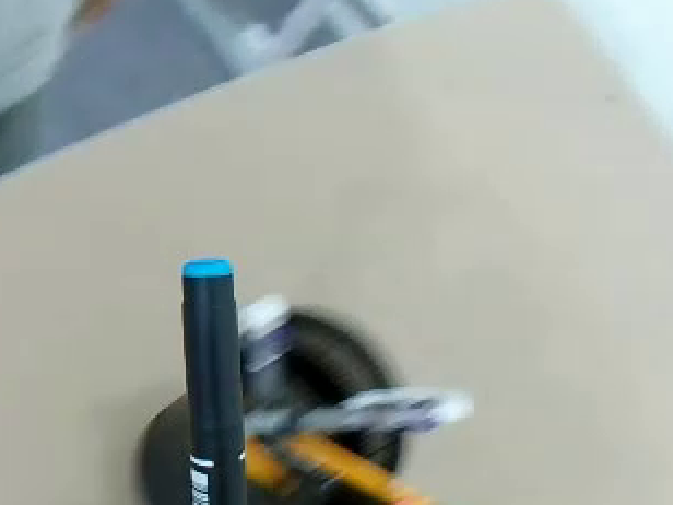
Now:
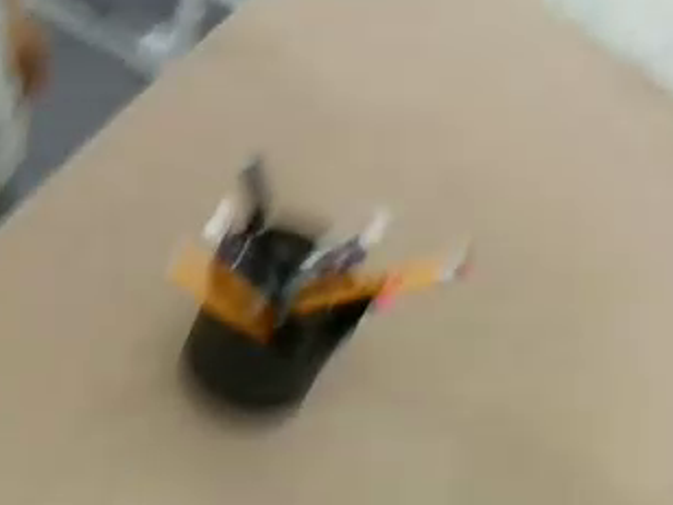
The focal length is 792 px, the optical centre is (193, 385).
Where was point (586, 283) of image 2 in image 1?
[625, 496]
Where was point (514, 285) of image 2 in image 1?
[551, 476]
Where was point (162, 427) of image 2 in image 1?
out of view
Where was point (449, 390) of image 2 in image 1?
out of view
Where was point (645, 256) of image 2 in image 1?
out of view
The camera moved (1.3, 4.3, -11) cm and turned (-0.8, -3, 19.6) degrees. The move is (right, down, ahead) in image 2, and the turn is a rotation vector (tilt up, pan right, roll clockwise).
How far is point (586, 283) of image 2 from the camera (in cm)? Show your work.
Same point in image 1: (625, 496)
Lens distortion: too large to triangulate
Depth ≈ 57.5 cm
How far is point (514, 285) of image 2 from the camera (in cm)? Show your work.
Same point in image 1: (551, 476)
Lens distortion: too large to triangulate
Depth ≈ 55.6 cm
